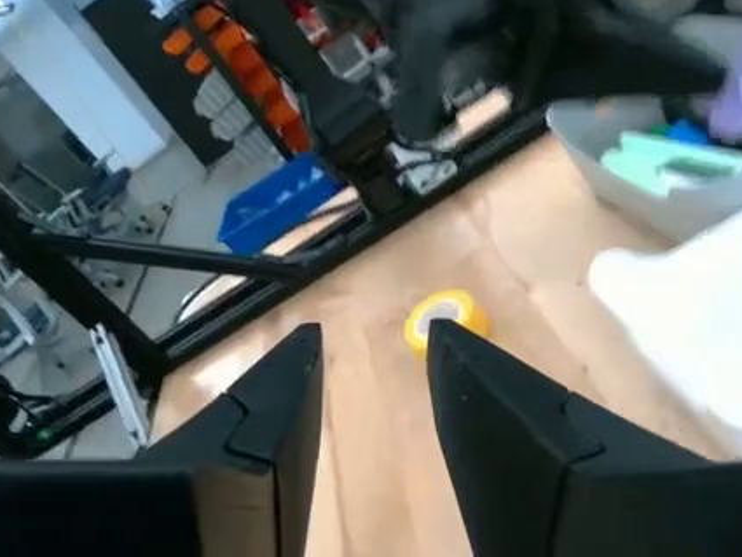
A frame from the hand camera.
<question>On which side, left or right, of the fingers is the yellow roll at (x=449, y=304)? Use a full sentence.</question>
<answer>To center on the yellow roll at (x=449, y=304), the arm must translate right.</answer>
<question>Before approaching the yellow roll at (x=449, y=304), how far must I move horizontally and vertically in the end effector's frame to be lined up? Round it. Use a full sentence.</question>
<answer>To center the yellow roll at (x=449, y=304) on the tool axis, the gripper moves 9 cm to the right and 15 cm down.</answer>
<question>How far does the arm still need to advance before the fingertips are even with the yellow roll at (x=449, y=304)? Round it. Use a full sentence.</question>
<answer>The approach depth from the fingertips to the yellow roll at (x=449, y=304) is about 31 cm.</answer>
